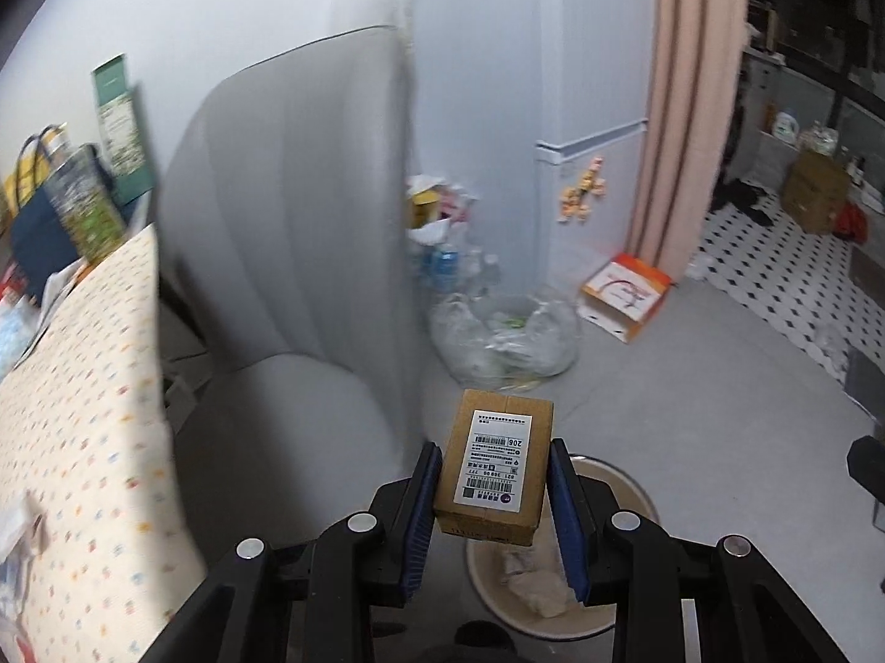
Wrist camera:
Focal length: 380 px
gripper opening for the white shipping label located at (492, 472):
1.9 cm
the white shipping label located at (492, 472) camera distance:
11.1 cm
